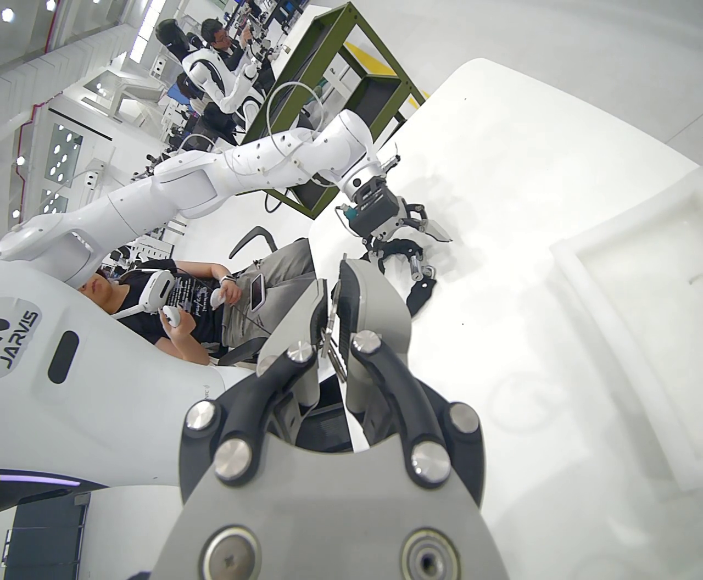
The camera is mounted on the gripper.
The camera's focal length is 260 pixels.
> What's the distance from my viewpoint to the spot at pixel (140, 362), in inches?
15.4 inches
> Please report the distance between the lens and the spot at pixel (271, 384). I need it in inches.
3.0 inches
> What is the distance between the camera and the spot at pixel (439, 371), in inches?
15.4 inches
> From where this photo was taken, how far away is the spot at pixel (240, 63), in inches?
81.3 inches
> Not the pixel distance, the real one: how far is the spot at pixel (439, 371) from the spot at pixel (240, 63), in inches?
107.1 inches
> Say whether the spot at pixel (610, 294) is located less than 20 inches from the camera that shot this. Answer yes or no.
Yes
> Report the depth value at the spot at pixel (148, 75). I need it in inches.
172.7 inches
> How far does the spot at pixel (429, 83) lie from the point of view of this shot, in inches?
58.4 inches
